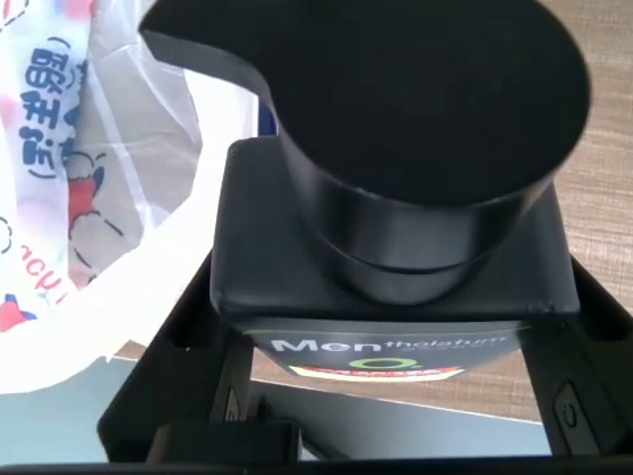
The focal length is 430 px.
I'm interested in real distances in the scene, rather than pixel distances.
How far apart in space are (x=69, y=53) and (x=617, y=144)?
409mm

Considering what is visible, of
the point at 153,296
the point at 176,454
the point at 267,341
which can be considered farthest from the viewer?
the point at 153,296

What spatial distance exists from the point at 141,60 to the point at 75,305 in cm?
20.1

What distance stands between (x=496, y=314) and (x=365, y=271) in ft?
0.091

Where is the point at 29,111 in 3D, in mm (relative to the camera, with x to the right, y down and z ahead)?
(-202, -89, 311)

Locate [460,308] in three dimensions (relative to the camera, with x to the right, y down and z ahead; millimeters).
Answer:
(25, 12, 72)

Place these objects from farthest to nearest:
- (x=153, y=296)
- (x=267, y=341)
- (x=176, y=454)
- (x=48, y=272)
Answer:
(x=48, y=272) > (x=153, y=296) > (x=267, y=341) > (x=176, y=454)

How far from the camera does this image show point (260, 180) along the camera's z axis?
0.262ft

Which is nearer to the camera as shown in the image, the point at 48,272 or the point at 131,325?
the point at 131,325

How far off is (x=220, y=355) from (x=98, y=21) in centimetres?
34.7

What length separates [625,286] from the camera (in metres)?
0.291

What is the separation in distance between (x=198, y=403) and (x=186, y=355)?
1.1 cm

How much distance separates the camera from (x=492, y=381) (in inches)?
11.71

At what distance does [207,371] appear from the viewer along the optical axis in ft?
0.259

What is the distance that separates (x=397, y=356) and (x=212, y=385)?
0.043m

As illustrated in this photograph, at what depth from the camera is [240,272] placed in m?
0.075

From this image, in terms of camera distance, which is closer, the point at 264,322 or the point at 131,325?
the point at 264,322

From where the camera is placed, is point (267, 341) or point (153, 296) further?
point (153, 296)

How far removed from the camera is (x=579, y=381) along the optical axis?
0.076m

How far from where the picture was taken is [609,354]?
7.4 cm

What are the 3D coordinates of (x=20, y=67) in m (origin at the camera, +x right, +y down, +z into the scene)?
(-0.204, -0.117, 0.306)

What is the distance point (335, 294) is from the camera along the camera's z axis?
7.2 cm

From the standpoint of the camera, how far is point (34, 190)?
11.94 inches
